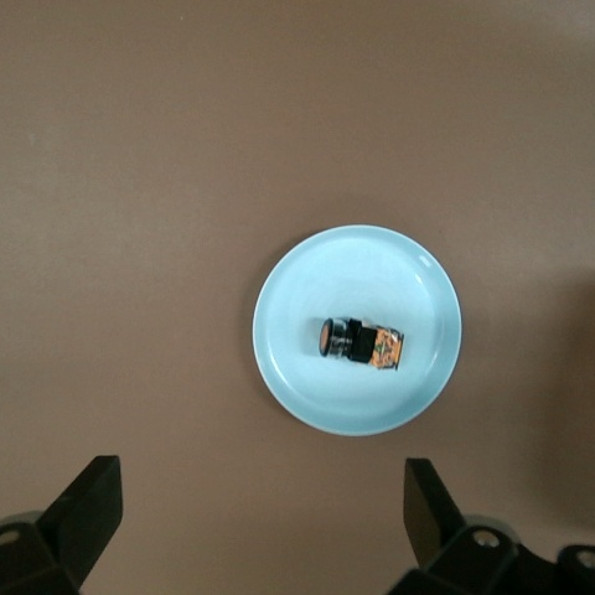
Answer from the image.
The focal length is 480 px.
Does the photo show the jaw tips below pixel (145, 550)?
no
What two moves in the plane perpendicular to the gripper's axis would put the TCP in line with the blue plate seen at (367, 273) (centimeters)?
right: 7.7 cm / up: 6.5 cm
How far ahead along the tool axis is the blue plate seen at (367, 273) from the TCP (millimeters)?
276 mm
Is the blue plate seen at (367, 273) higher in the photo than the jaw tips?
yes
